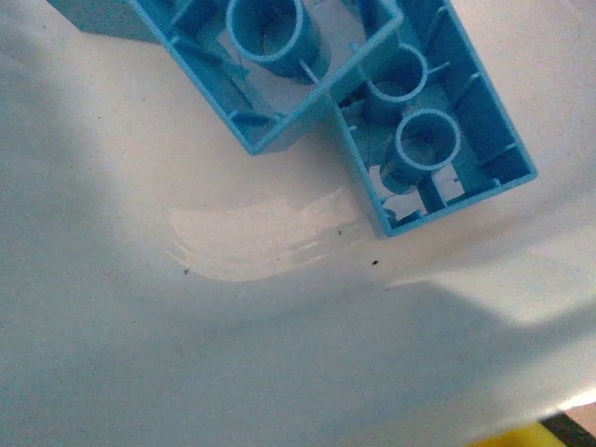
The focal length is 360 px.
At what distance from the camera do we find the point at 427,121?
0.260ft

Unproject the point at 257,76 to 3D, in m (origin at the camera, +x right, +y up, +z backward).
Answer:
(-0.010, 0.038, -0.093)

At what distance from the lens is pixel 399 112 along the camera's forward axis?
0.272 feet

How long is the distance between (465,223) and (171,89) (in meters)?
0.09

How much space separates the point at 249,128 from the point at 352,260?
0.05m

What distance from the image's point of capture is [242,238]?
0.10 meters

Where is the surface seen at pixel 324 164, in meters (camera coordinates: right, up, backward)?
(0.007, 0.016, -0.098)

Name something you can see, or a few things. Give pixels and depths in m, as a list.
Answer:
- white tray (233, 326): 0.095 m

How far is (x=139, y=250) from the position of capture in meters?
0.10

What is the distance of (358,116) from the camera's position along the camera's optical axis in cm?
9.3

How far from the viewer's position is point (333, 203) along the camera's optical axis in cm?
9.7

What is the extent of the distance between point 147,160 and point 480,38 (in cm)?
9.9

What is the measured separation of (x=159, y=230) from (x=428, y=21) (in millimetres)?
85

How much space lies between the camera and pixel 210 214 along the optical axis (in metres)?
0.10

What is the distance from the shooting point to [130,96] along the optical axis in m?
0.11
